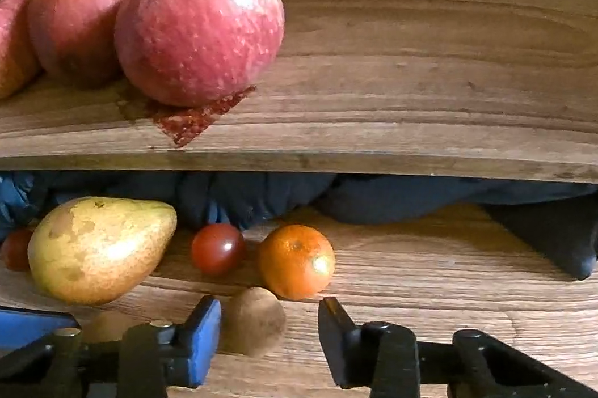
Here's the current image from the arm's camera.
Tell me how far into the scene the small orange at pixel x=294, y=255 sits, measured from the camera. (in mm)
Around 174 millimeters

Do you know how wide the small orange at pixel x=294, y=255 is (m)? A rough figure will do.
Around 0.03 meters

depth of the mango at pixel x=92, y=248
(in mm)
Around 171 millimeters

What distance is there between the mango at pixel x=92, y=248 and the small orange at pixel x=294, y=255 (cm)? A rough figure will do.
Around 9 centimeters

